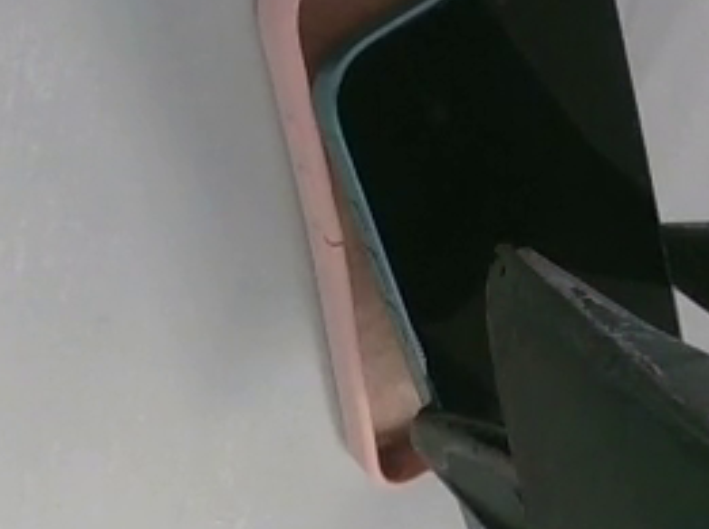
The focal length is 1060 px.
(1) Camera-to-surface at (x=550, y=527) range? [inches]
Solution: ~5.1 inches
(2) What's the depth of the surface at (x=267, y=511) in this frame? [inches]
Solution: ~10.5 inches
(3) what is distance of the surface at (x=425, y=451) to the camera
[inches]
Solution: ~9.5 inches
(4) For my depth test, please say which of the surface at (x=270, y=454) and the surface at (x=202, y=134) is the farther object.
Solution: The surface at (x=270, y=454)
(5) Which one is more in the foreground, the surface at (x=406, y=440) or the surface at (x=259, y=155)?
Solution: The surface at (x=259, y=155)
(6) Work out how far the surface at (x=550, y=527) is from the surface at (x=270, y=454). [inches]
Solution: ~5.3 inches
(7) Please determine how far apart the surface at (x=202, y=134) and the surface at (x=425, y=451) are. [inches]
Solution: ~3.5 inches
